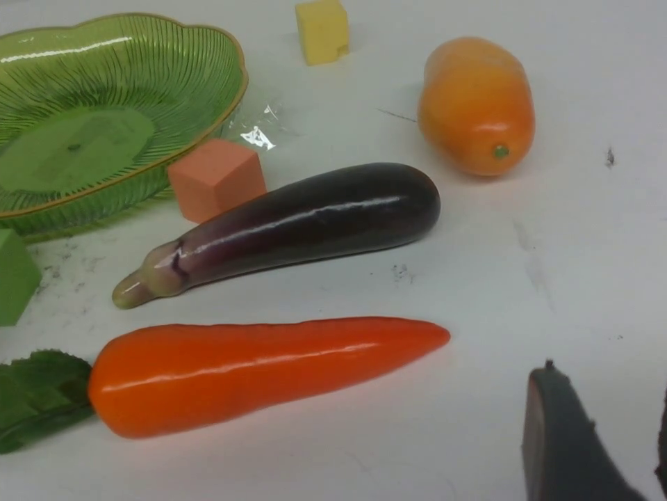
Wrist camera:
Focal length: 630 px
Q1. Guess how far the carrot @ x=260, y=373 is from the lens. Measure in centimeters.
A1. 25.6

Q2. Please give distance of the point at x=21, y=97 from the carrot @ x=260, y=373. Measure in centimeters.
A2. 33.3

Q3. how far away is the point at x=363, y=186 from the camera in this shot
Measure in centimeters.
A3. 31.4

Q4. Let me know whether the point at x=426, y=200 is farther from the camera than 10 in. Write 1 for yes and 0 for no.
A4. 1

